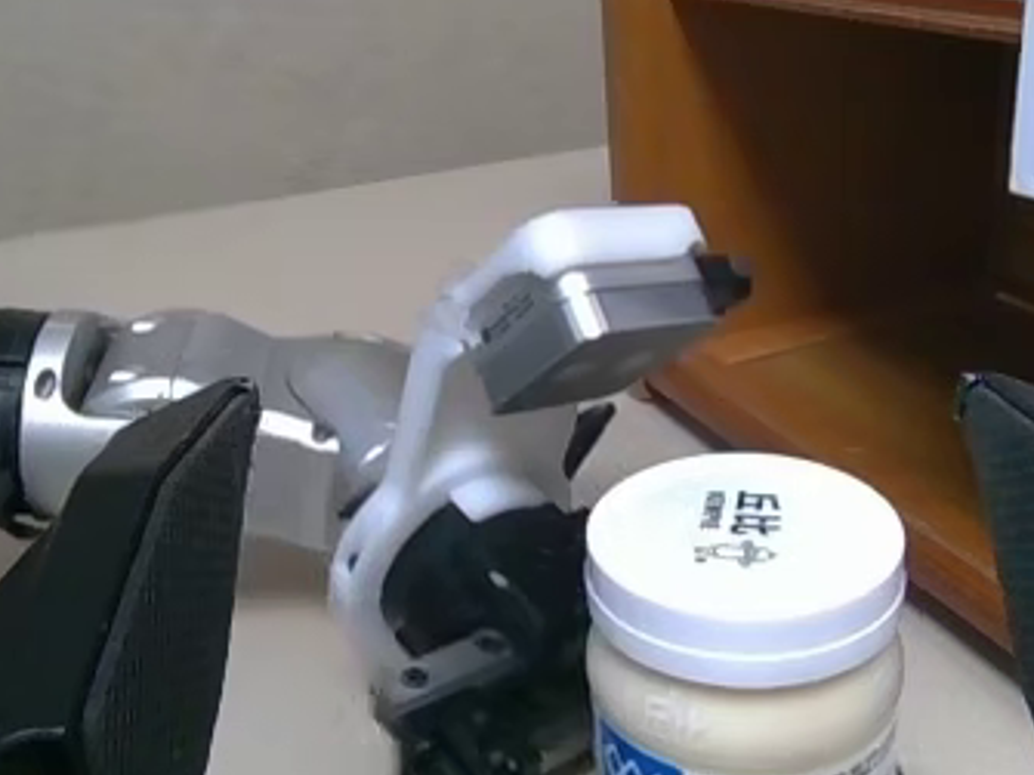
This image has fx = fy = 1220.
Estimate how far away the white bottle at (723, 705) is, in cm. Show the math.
Real size ≈ 5.1 cm
Endpoints: (594, 705), (893, 705)
Size in pixels = 893 - 594 = 299 px
Distance from the camera = focal length · real size / size in pixels = 1220 · 5.1 / 299 = 20.8 cm
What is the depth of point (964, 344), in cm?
43.6
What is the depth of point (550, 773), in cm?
26.7
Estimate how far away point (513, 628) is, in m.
0.25
